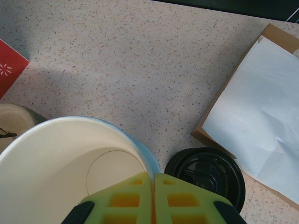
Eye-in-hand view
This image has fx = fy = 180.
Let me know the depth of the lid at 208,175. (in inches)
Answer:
9.2 inches
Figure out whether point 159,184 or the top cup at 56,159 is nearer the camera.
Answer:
Point 159,184
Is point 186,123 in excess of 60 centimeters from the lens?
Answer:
No
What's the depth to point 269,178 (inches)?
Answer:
9.4 inches
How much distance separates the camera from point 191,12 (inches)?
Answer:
13.9 inches
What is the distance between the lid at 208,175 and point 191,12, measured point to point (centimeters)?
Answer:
30.2 centimeters
